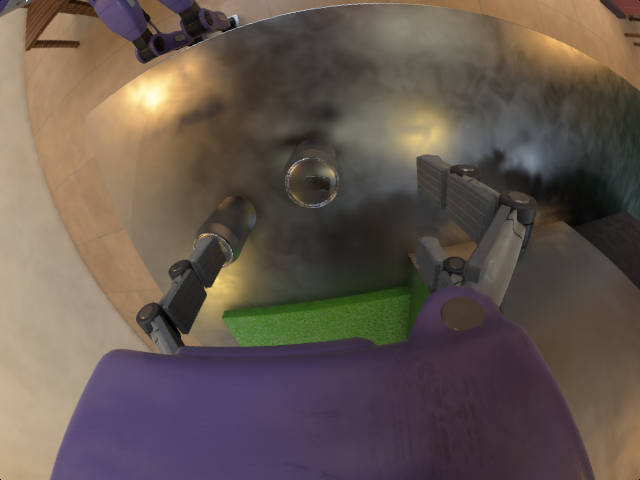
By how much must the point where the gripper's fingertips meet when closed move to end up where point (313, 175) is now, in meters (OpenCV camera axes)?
(-0.004, -0.058, 0.084)

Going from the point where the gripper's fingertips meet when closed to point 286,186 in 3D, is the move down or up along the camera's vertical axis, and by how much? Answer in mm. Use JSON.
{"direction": "up", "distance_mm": 48}

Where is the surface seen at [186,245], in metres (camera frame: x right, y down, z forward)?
(-0.254, 0.010, 0.409)

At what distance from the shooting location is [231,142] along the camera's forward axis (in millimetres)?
318

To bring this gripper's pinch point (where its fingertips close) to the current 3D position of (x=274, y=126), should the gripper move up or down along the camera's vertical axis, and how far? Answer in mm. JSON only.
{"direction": "up", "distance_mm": 154}

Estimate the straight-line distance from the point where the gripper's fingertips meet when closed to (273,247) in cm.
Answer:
27.7

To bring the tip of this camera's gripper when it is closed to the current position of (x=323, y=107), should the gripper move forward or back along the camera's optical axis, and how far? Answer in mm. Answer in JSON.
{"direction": "forward", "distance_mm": 149}

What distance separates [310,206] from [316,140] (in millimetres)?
105

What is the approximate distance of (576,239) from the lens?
1.033 feet

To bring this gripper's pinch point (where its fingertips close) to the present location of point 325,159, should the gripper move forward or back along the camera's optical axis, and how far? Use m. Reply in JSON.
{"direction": "forward", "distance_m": 0.078}

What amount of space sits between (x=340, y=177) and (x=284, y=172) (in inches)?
2.25

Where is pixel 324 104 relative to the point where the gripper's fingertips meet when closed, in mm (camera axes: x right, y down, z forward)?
(9, -180, 147)

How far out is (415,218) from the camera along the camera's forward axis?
0.39 meters

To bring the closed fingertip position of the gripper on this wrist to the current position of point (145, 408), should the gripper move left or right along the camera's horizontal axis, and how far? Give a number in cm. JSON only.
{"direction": "left", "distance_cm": 2.4}

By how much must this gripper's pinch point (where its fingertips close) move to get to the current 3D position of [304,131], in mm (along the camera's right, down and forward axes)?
(-19, -147, 167)

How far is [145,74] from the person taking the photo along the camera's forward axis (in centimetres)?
24.5

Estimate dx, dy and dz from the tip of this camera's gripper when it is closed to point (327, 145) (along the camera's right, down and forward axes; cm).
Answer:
(1.2, -11.3, 14.0)

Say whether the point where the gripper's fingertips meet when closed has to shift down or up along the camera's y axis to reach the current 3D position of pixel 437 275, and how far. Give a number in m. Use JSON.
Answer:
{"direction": "down", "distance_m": 0.026}

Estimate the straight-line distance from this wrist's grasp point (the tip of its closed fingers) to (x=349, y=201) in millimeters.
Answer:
234

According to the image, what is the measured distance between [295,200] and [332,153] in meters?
0.07
